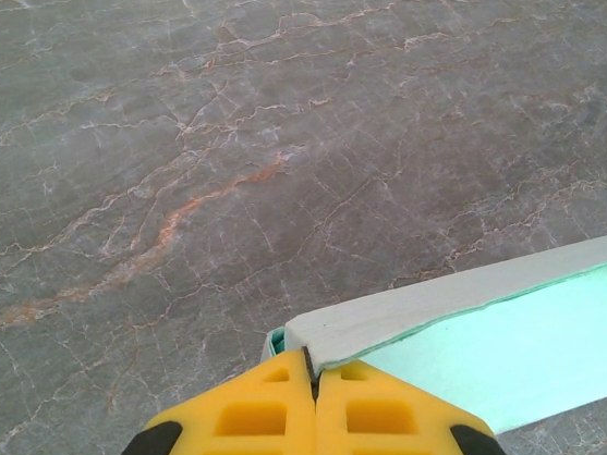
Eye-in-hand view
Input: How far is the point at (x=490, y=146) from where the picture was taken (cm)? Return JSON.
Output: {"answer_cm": 28.1}
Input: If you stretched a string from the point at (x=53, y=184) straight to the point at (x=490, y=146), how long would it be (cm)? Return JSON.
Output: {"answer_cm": 26.5}
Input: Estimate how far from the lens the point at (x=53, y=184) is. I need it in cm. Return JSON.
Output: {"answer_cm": 23.1}
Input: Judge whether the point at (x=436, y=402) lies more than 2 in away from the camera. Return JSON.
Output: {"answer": true}
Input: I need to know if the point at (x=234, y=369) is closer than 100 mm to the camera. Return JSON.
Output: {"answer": false}
